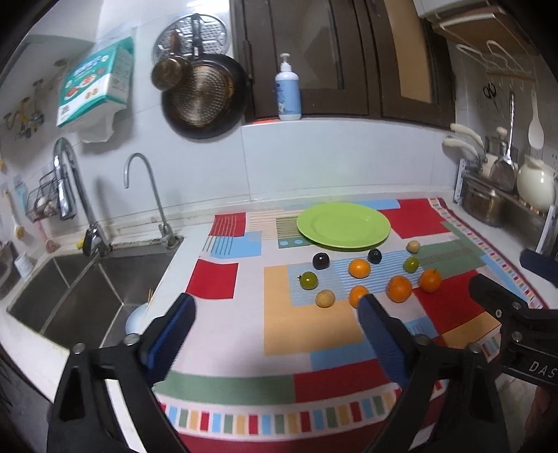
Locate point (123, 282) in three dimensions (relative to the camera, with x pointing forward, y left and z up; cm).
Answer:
(53.3, 47.8, -14.3)

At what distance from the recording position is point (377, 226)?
449 mm

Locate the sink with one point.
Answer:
[80,295]

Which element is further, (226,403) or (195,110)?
(195,110)

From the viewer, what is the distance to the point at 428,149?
50.1 centimetres

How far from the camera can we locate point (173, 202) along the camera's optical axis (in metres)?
0.560

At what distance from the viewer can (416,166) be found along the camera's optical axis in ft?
1.740

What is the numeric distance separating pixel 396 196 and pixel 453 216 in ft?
0.657

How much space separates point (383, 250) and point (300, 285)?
19.7 centimetres

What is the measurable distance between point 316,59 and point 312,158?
31.1 cm

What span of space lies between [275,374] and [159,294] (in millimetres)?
250

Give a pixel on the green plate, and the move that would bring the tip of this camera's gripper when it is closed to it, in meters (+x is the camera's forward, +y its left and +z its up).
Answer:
(343, 225), offset (0.354, -0.158, 0.060)

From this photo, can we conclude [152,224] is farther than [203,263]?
Yes

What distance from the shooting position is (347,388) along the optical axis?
181 millimetres

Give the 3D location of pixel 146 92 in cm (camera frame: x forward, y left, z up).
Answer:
(38.9, 33.9, 37.8)

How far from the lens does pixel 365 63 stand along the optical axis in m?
0.432

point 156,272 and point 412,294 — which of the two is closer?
point 412,294

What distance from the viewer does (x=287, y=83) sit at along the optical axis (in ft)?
1.383

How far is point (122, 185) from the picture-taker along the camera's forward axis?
1.688 ft
